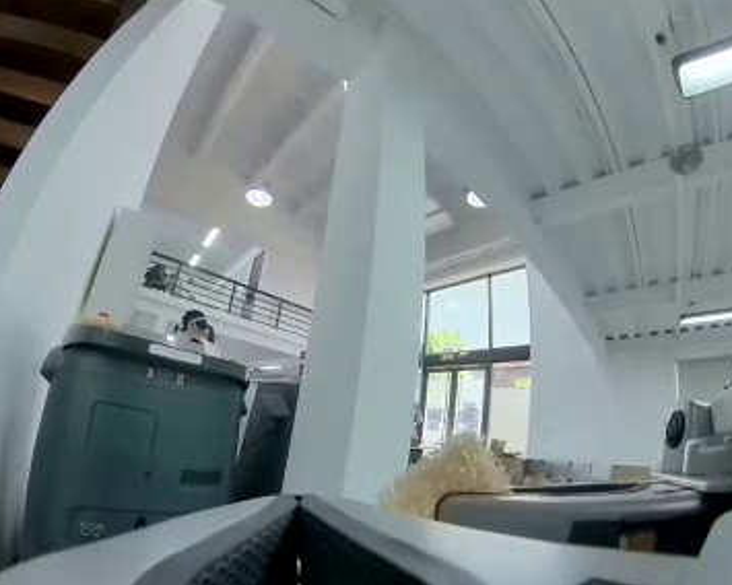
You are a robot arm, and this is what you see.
Query: whether the scrubber at <458, 472> is farther from the viewer than the spot at <196, 291>
Result: no
Query: How much farther from the camera is the spot at <143, 307> than the spot at <120, 293> in metres? Number only.
Result: 3.19
Query: Which object has the greater depth, the spot at <126, 365> or the spot at <504, 268>?
Result: spot at <504, 268>
Query: The spot at <289, 334> or the spot at <198, 287>: which one is nearer the camera?
Result: spot at <198, 287>
